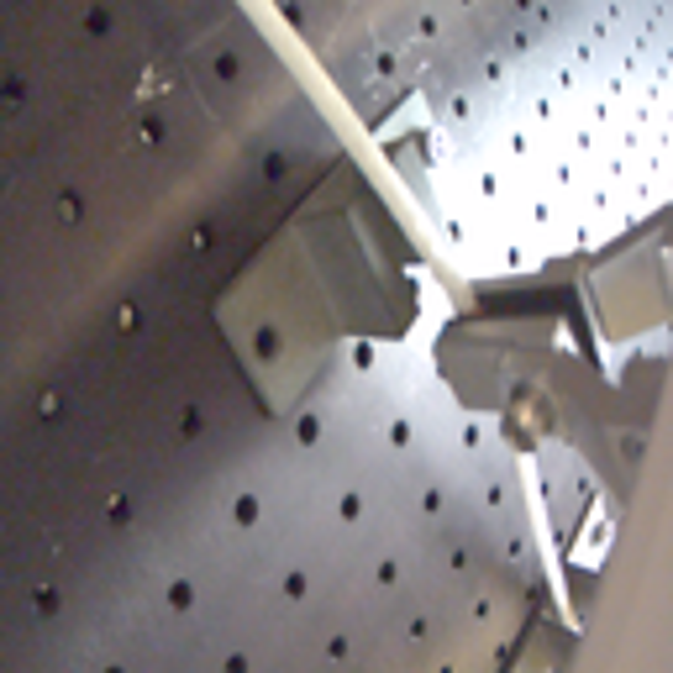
(1) What's the camera's distance to the spot at pixel x=160, y=34?
Solution: About 12.3 centimetres
(2) Which object has the greater depth, the spot at pixel x=417, y=386 or the spot at pixel x=160, y=297?
Solution: The spot at pixel x=417, y=386
(3) The spot at pixel x=502, y=486 closer than 44 centimetres to the lens? Answer yes or no.
Solution: Yes
(4) How far into the scene is the spot at pixel x=507, y=523, counting from the camera?
Solution: About 20.7 centimetres
(5) In this photo, does the spot at pixel x=70, y=76 lie less than 8.7 centimetres from the point the shot was taken from? Answer yes or no.
Solution: No
(6) Judging from the image, how far is the spot at pixel x=70, y=76 from the spot at pixel x=502, y=486?
Solution: About 17.8 centimetres
